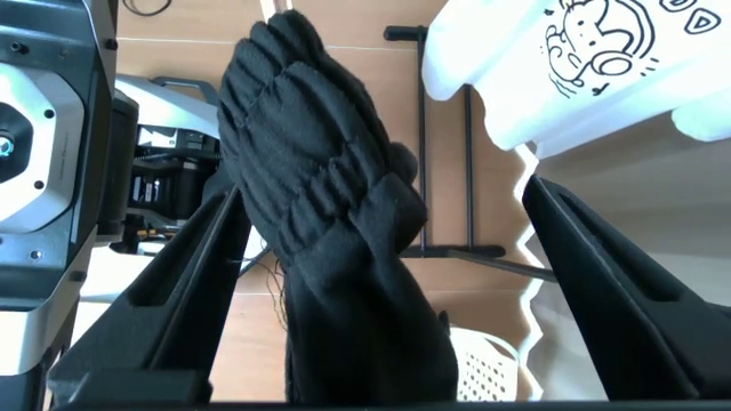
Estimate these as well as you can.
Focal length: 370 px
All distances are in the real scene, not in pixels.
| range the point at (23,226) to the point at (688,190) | 101 centimeters |
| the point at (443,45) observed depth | 81 centimeters |
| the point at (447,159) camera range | 125 centimeters |
